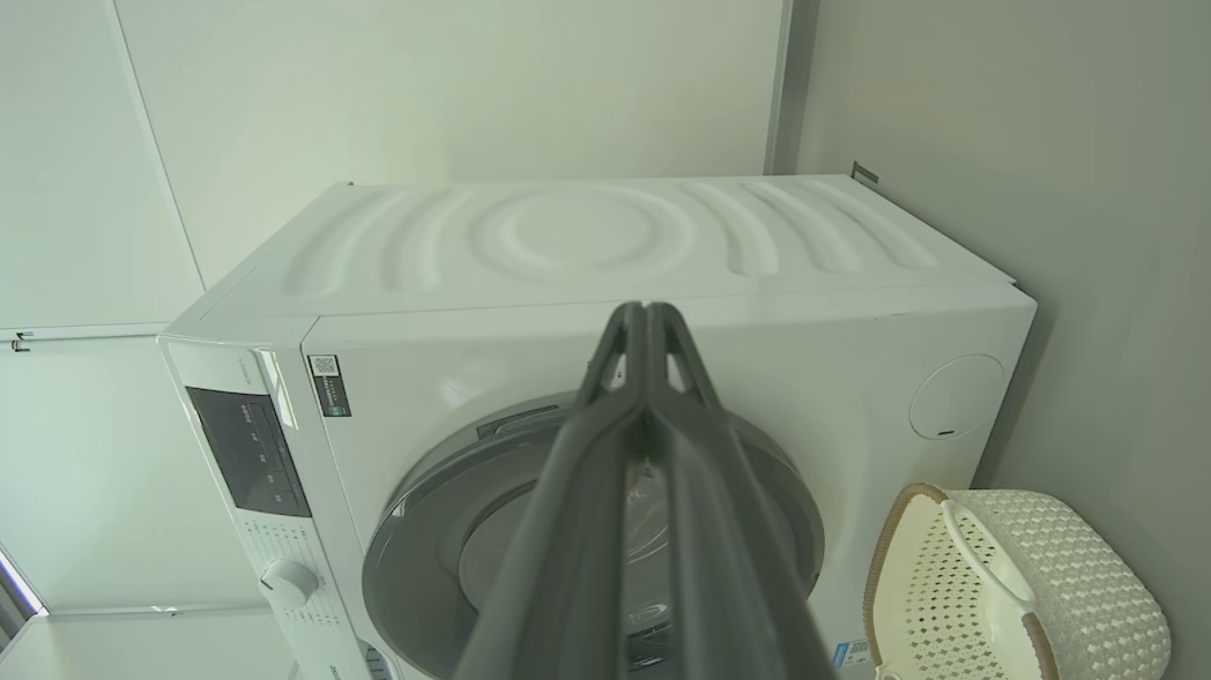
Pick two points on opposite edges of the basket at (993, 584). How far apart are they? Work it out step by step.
Real size ≈ 26.0 cm
Edges: (868, 584), (1141, 584)
Size in the image = 1141 - 868 = 273 px
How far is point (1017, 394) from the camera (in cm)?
56.9
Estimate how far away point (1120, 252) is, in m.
0.46
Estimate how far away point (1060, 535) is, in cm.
47.8
